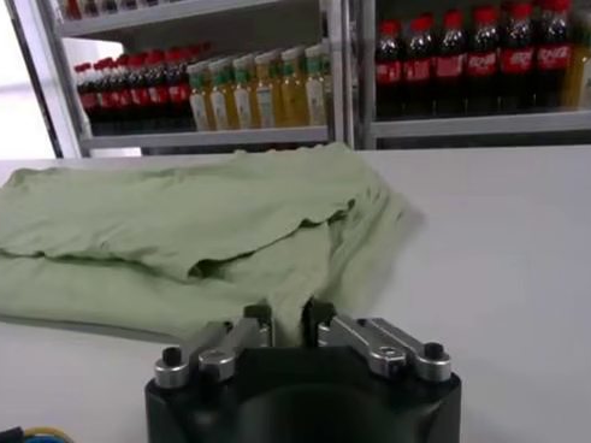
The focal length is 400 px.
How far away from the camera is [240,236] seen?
1.077 feet

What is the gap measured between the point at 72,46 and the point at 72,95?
24.4cm

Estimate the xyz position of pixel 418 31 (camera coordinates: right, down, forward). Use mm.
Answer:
(291, -451, 948)

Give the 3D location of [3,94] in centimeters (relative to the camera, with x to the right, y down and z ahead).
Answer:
(-165.7, -71.9, 214.9)

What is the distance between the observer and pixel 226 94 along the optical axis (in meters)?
1.132

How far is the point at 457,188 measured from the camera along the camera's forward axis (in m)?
0.397

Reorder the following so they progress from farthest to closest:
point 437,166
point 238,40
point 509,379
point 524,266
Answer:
point 238,40, point 437,166, point 524,266, point 509,379

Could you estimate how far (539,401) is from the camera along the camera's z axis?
0.171 m

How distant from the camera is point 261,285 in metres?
0.274

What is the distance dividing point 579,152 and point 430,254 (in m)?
0.291

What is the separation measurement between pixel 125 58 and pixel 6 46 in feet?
4.161

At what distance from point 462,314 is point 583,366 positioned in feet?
0.188

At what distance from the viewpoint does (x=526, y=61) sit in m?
0.892

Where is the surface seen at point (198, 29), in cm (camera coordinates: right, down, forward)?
(-34.2, -66.9, 135.9)

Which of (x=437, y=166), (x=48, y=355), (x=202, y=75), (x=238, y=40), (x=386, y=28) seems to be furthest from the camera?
(x=238, y=40)

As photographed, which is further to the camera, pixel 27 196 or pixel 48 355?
pixel 27 196

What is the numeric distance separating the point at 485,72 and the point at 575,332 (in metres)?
0.873

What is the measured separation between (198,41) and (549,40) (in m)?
1.069

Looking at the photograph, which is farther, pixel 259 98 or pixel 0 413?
pixel 259 98

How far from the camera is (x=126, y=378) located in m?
0.203

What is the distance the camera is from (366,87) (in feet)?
3.294

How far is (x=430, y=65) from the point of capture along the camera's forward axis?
96.2cm

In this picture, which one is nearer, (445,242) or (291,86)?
(445,242)
